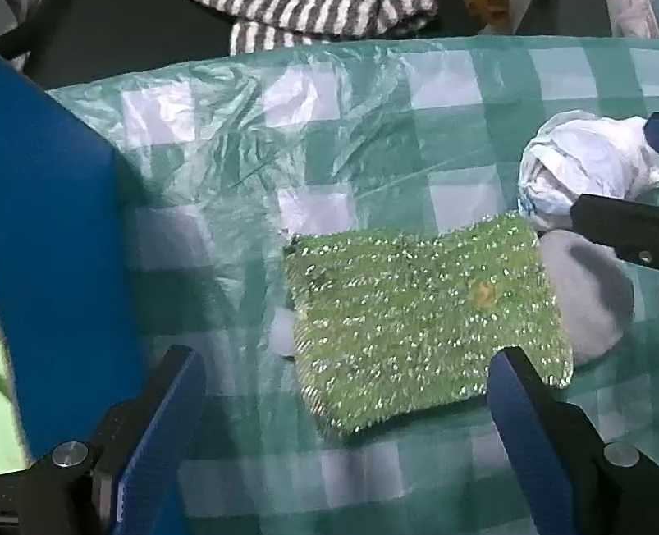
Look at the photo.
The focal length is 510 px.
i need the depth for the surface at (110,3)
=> 45.4 centimeters
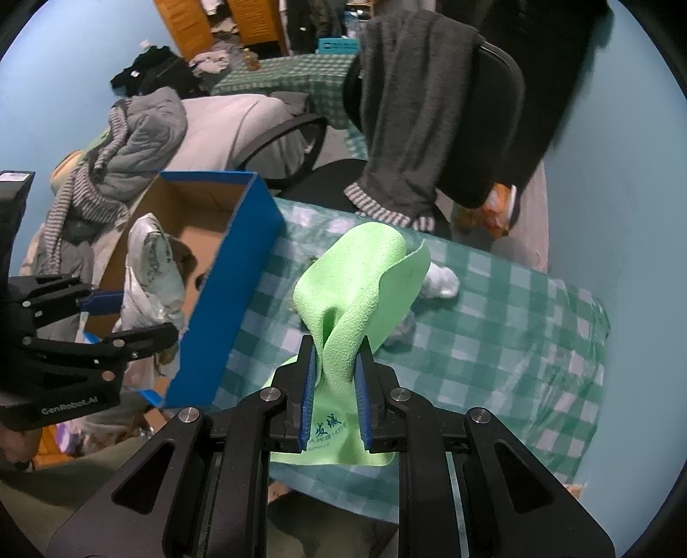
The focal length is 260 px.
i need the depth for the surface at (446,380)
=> 28.8 centimeters
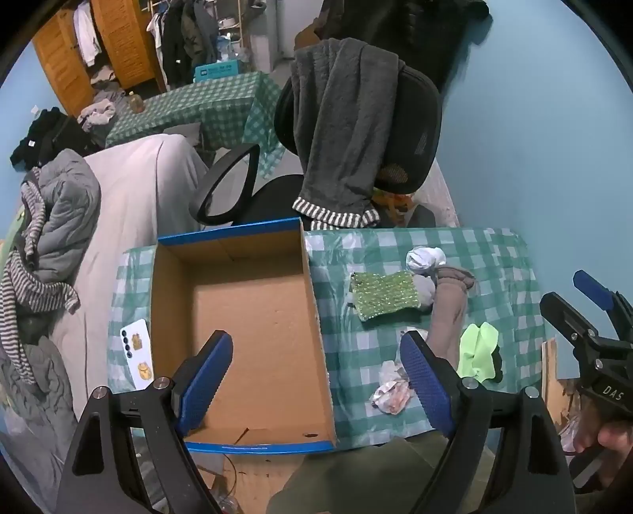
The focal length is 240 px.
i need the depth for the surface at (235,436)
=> 27.9 centimeters
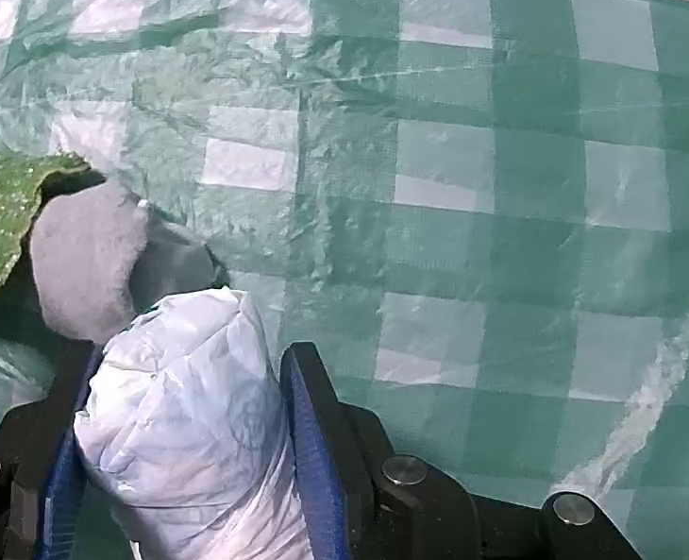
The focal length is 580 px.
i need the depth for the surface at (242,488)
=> 9.8 centimeters
